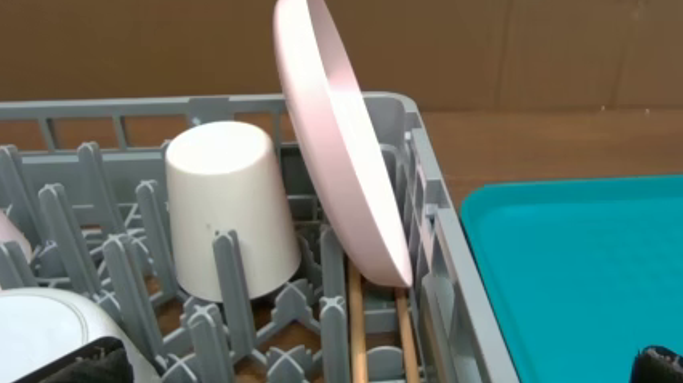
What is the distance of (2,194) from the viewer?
0.406 m

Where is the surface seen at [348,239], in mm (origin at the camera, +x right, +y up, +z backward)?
(4, -21, -234)

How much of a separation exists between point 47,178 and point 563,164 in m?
0.450

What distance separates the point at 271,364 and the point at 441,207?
0.119 meters

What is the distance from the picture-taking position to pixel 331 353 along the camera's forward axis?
21.7cm

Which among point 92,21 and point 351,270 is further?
point 92,21

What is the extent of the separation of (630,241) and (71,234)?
38.6 centimetres

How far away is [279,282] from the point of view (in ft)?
1.006

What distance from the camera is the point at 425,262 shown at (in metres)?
0.299

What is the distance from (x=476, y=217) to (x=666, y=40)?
356mm

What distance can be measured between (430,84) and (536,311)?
1.096 ft

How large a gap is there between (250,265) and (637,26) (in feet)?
1.687

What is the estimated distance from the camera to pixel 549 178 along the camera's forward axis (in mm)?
474

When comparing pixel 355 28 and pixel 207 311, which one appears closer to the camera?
pixel 207 311

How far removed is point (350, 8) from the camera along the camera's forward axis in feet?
1.805

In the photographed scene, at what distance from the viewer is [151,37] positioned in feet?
1.881

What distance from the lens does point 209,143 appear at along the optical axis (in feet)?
0.949

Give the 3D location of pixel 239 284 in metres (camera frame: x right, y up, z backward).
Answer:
(-0.051, -0.047, -0.269)

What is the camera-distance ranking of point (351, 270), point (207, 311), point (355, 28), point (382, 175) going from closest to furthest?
1. point (207, 311)
2. point (351, 270)
3. point (382, 175)
4. point (355, 28)

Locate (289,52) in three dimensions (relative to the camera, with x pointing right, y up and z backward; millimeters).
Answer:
(-22, 60, -226)

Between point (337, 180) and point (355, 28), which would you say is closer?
point (337, 180)

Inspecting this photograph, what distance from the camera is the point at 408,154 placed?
13.90 inches

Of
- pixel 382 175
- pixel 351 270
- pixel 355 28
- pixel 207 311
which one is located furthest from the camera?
pixel 355 28
